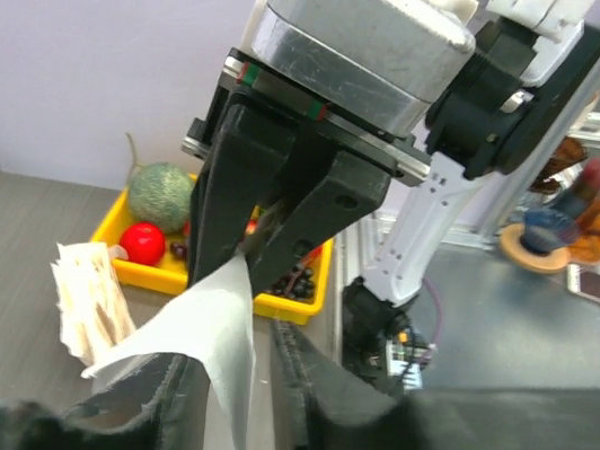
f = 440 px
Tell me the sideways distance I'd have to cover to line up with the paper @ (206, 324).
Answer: left 1.0 cm
